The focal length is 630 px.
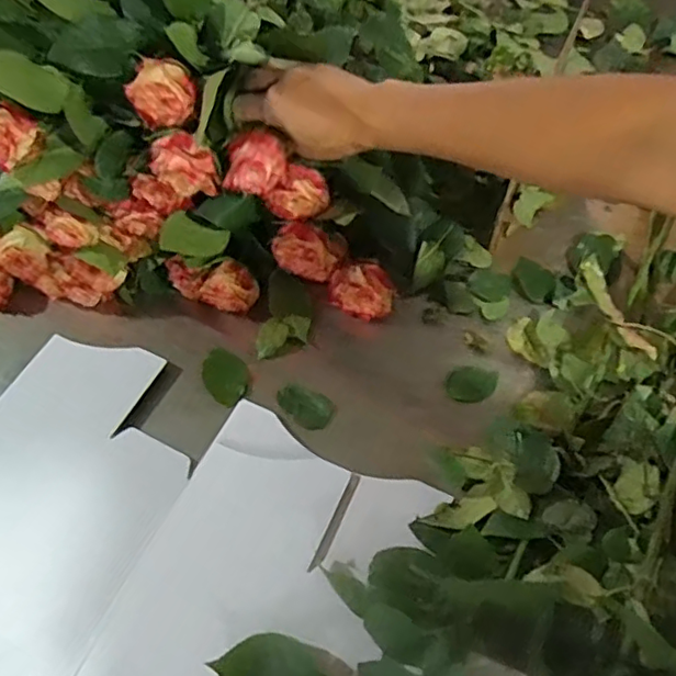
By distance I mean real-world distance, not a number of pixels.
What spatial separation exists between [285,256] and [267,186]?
0.065 meters

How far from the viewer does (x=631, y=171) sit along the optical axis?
0.328m

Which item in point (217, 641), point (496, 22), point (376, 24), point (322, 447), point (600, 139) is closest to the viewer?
point (600, 139)

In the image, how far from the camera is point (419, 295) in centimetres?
59.5

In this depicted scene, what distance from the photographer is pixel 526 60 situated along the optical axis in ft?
2.516

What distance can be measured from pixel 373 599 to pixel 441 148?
0.980 ft

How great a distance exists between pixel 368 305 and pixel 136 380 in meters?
0.211

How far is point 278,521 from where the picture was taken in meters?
0.475

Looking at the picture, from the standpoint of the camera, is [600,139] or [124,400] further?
[124,400]

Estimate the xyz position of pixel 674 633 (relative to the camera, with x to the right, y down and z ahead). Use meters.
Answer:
(0.204, 0.179, 0.384)

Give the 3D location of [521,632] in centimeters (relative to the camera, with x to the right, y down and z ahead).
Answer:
(11.3, 18.0, 38.8)

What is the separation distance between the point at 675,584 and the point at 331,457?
9.86 inches

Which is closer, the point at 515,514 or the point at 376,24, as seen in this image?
the point at 515,514

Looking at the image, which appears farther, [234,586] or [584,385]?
[584,385]

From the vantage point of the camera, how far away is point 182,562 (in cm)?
46.5

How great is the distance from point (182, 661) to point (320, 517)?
13.3 cm

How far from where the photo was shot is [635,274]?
1.991 feet

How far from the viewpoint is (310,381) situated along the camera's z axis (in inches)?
21.64

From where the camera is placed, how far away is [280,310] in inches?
22.84

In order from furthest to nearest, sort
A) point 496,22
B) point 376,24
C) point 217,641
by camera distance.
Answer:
point 496,22
point 376,24
point 217,641

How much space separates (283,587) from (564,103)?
0.359 meters

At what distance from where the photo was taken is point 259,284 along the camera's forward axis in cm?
58.2

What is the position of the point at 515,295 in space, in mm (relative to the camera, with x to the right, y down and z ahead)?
(164, -39, 589)
